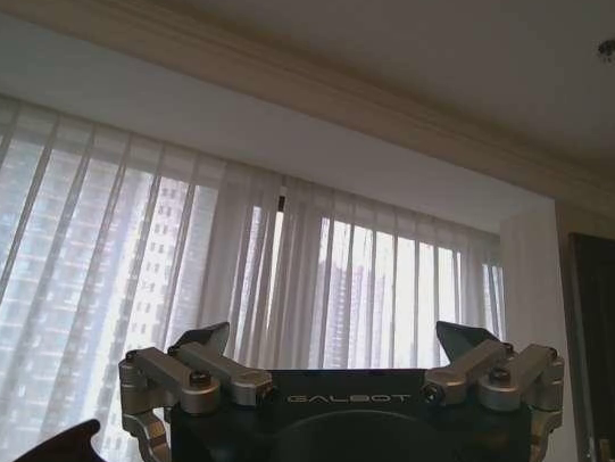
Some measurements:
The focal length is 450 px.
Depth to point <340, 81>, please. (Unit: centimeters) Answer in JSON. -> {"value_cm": 211.1}
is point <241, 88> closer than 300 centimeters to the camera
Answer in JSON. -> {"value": true}
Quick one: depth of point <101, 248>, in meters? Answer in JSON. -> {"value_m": 2.367}
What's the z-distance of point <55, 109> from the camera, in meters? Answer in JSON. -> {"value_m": 2.445}
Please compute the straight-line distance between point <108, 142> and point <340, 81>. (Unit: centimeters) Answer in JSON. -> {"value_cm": 136.0}
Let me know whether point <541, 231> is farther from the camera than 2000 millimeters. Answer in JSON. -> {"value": true}
